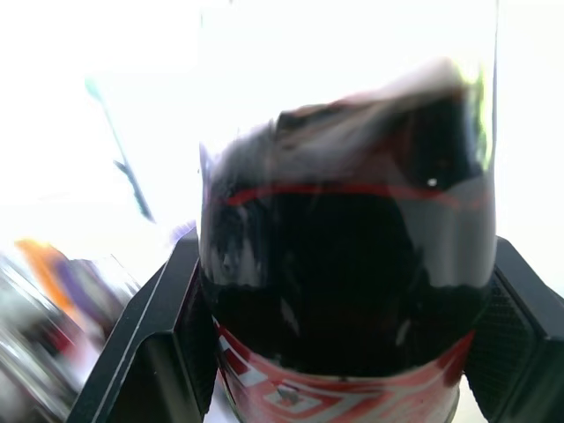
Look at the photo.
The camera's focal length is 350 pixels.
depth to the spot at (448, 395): 6.6 cm
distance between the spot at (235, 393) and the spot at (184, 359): 1.4 cm
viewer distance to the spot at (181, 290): 6.4 cm
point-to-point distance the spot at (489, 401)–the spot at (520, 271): 2.5 cm
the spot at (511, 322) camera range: 6.1 cm
